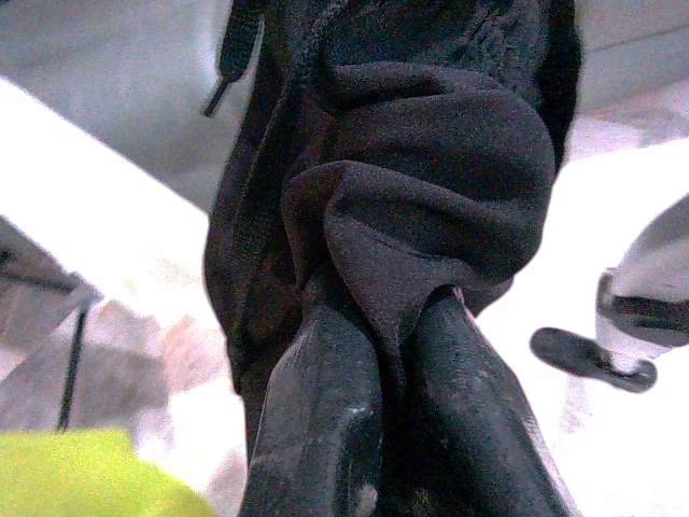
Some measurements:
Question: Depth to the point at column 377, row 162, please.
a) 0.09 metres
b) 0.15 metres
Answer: a)

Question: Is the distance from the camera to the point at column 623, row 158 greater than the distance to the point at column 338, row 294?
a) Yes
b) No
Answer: a)

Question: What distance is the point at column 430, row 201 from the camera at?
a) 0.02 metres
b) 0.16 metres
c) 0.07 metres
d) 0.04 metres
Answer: c)

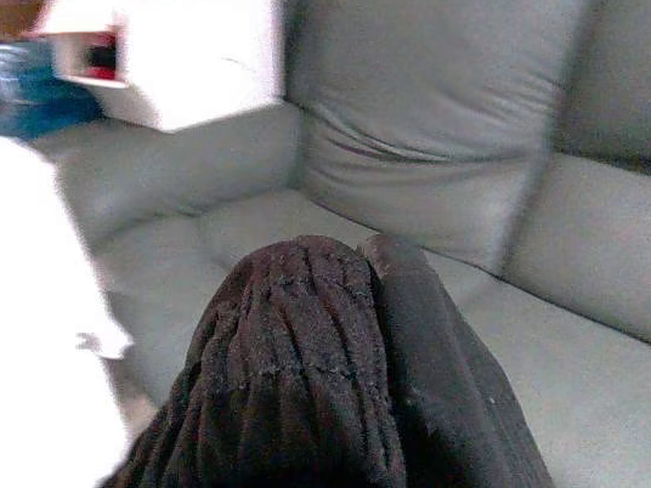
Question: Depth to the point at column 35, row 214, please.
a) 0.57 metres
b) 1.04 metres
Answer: a)

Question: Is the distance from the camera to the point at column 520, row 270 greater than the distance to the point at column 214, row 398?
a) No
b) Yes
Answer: b)

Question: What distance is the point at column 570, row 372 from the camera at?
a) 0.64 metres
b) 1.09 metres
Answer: a)

